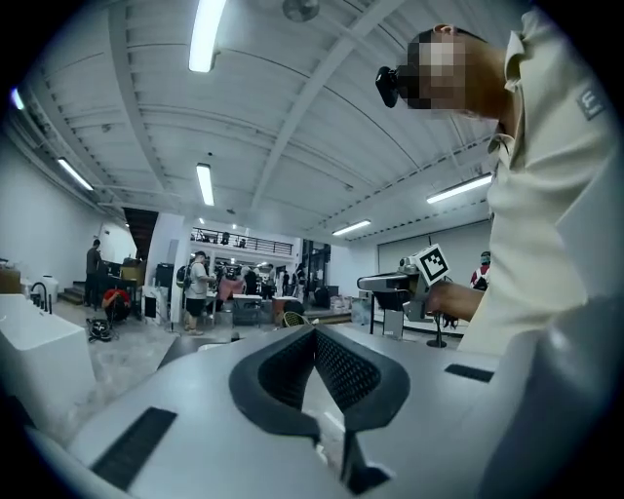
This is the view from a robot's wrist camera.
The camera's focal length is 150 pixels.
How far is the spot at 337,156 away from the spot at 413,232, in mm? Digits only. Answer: 3180
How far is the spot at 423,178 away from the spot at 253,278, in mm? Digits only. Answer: 4991
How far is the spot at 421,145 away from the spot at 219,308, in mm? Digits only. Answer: 5220
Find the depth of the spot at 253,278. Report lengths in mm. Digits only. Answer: 4550
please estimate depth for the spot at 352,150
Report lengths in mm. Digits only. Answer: 1673
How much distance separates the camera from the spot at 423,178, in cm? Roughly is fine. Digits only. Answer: 177
